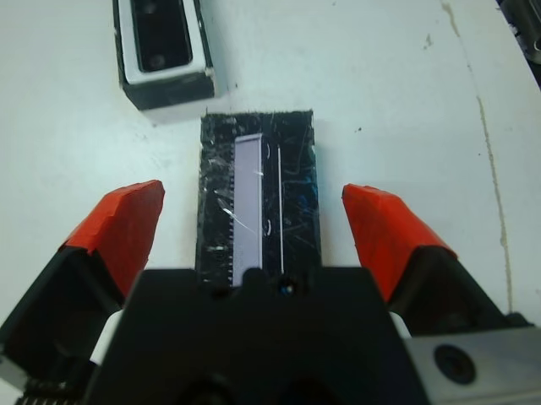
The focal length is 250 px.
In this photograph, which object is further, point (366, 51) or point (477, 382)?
point (366, 51)

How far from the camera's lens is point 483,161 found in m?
0.136

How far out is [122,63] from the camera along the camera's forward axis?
0.131m

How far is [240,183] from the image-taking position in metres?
0.113

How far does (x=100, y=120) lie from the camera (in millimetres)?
149

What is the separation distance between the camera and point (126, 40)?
5.24 inches

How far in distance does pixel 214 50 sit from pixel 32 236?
14.9 centimetres

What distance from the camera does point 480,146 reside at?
138mm

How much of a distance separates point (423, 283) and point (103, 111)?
6.97 inches

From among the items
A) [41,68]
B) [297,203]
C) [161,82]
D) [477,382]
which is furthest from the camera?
[41,68]

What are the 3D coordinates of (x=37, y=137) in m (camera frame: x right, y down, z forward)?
(-0.128, -0.044, 0.148)

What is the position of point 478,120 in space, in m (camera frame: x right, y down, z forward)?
(0.126, -0.052, 0.141)

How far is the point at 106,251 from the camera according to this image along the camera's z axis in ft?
0.255

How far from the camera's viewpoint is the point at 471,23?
0.502 feet

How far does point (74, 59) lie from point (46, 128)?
48 millimetres

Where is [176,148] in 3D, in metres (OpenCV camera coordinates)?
(-0.044, -0.036, 0.144)

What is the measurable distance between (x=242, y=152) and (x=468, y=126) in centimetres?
12.9

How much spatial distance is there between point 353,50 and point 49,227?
20.1cm

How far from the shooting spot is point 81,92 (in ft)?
0.502

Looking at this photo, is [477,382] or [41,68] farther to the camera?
[41,68]

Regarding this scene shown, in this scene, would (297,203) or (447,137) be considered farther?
(447,137)

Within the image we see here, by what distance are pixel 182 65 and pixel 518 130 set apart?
0.189 metres

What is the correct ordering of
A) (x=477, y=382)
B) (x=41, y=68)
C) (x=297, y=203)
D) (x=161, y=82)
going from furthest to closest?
(x=41, y=68), (x=161, y=82), (x=297, y=203), (x=477, y=382)
